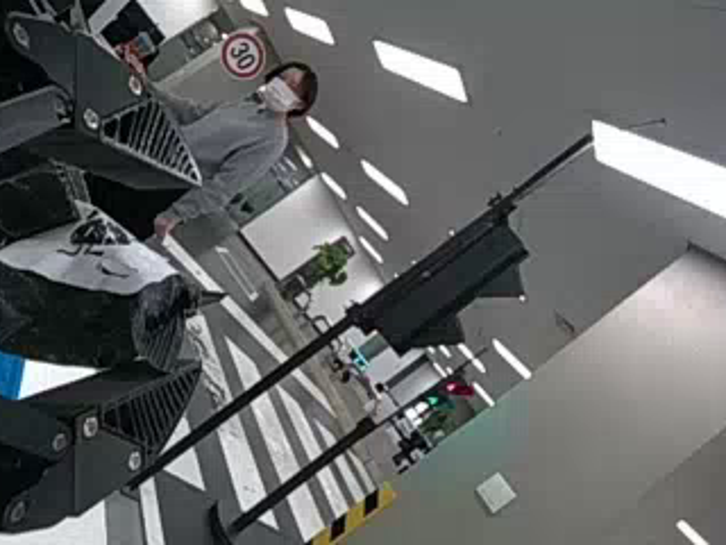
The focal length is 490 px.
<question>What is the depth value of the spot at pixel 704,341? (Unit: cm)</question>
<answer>Looks like 213.3 cm.</answer>
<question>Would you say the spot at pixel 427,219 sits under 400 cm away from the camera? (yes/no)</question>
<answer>No.</answer>
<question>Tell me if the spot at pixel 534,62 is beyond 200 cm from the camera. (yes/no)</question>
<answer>Yes.</answer>
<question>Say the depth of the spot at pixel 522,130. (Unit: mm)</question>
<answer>Roughly 3356 mm from the viewpoint.</answer>
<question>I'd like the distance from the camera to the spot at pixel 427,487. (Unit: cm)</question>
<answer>Estimated at 224.1 cm.</answer>
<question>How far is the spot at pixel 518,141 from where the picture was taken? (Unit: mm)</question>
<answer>Close to 3521 mm.</answer>
